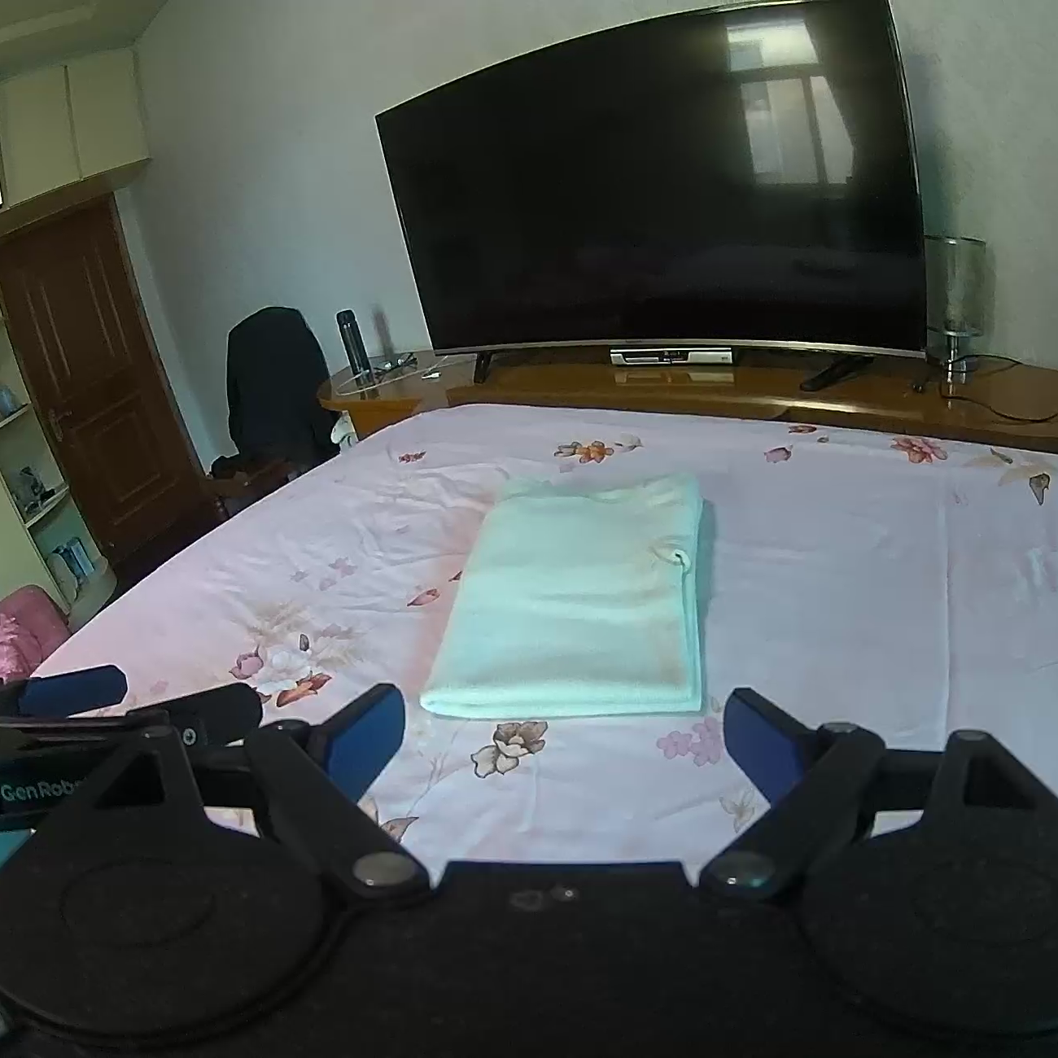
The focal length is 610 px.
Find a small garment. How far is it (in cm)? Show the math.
Position in the image: (574, 615)
Edges: (455, 601), (697, 593)
Apparent size = √((697 − 455)² + (601 − 593)²) = 242 px
Physical size ≈ 18.8 cm
Distance = focal length × physical size / apparent size = 610 × 18.8 / 242 = 47.4 cm
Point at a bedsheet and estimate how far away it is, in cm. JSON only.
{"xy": [914, 589], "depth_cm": 42.3}
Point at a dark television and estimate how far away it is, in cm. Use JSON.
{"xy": [701, 174], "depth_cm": 94.4}
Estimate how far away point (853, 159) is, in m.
0.79
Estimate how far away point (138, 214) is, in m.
2.20
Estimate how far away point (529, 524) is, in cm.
53.7
